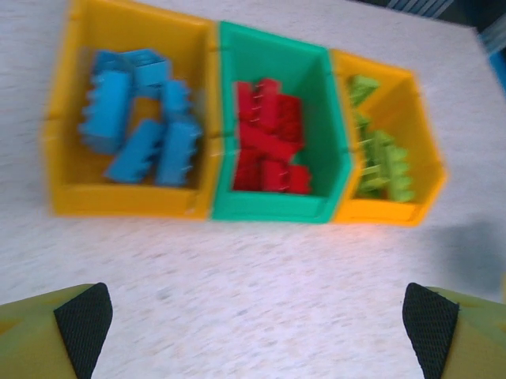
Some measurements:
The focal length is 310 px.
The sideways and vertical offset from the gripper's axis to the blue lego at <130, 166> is 106 mm to the left and 26 mm down.
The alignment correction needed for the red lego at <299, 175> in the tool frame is 41 mm to the right and 55 mm down.
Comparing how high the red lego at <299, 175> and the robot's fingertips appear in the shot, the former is higher.
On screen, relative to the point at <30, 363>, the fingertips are higher.
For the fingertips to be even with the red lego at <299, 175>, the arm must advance 214 mm.
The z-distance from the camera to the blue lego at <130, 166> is 255 mm.
